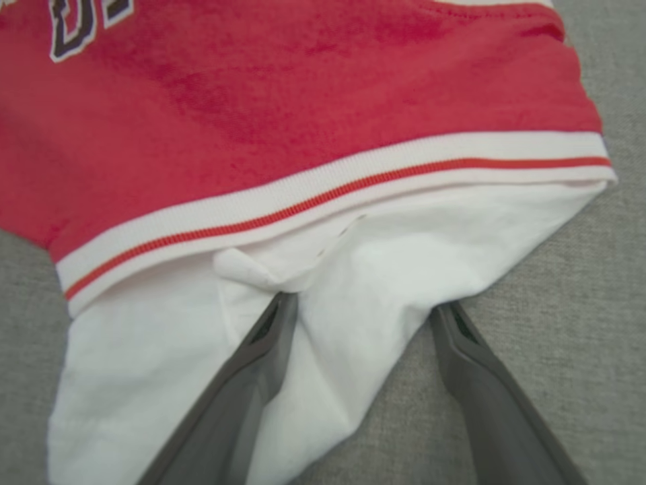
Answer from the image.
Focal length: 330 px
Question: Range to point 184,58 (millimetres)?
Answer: Looks like 125 mm.

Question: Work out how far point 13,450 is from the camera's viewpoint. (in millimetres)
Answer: It's about 87 mm away.

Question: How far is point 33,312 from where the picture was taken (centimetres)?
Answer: 10.1 cm from the camera.

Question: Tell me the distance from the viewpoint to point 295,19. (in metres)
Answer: 0.122 m.

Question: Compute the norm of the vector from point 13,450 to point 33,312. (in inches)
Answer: Best guess: 1.4 in.

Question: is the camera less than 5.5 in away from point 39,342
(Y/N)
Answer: Y

